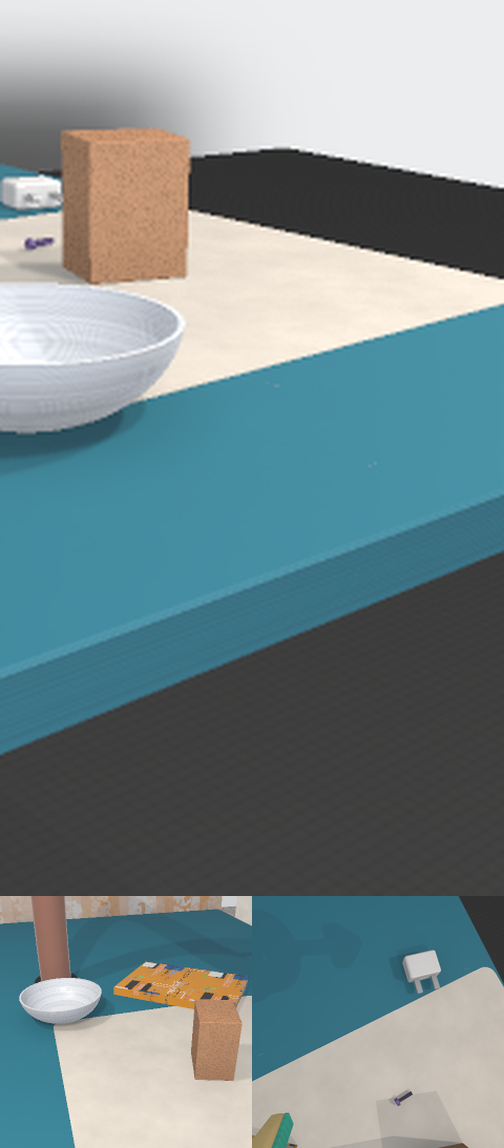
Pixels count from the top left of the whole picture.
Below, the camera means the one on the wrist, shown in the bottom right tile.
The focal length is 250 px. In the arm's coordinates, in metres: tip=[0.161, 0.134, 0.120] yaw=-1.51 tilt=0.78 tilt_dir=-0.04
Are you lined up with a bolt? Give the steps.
Bolt: pixel (403, 1098)
Going straight down, the gripper lands at: (383, 1080)
Offset right in the image ≈ 0.022 m
Offset up in the image ≈ -0.019 m
Image right, in the arm's axes = (cos(yaw), sin(yaw)) = (cos(-1.51), sin(-1.51)) = (0.061, -0.998)
Image up, in the arm's axes = (-sin(yaw), cos(yaw)) = (0.998, 0.061)
Move = offset right × image right + offset up × image up = 0.022 × (0.061, -0.998) + (-0.019) × (0.998, 0.061) = (-0.018, -0.023) m
Goal = tip + move = (0.161, 0.134) + (-0.018, -0.023) = (0.143, 0.111) m
Length of the move = √((-0.018)² + (-0.023)²) = 0.029 m
Lined up (within 0.02 m)? 0.029 ≥ 0.02, so no
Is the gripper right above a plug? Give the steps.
Plug: pixel (422, 968)
Going straight down, the gripper lands at: (383, 1080)
Offset right in the image ≈ 0.047 m
Offset up in the image ≈ 0.130 m
Image right, in the arm's axes = (cos(yaw), sin(yaw)) = (cos(-1.51), sin(-1.51)) = (0.061, -0.998)
Image up, in the arm's axes = (-sin(yaw), cos(yaw)) = (0.998, 0.061)
Move = offset right × image right + offset up × image up = 0.047 × (0.061, -0.998) + 0.130 × (0.998, 0.061) = (0.133, -0.039) m
Goal = tip + move = (0.161, 0.134) + (0.133, -0.039) = (0.294, 0.095) m
Length of the move = √(0.133² + (-0.039)²) = 0.139 m
Lined up (within 0.02 m)? 0.139 ≥ 0.02, so no
